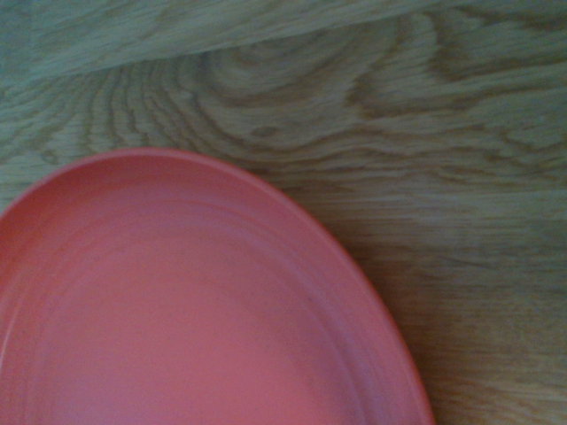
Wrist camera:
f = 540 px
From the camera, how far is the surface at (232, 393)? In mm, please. It's 162 mm away.
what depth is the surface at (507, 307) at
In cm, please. The depth is 13.3 cm.
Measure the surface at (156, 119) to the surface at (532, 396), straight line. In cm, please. 13.9 cm
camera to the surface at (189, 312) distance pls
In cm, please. The camera is 17.0 cm from the surface at (189, 312).
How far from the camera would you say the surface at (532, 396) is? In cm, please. About 13.0 cm from the camera.
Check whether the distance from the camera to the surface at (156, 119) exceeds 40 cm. no
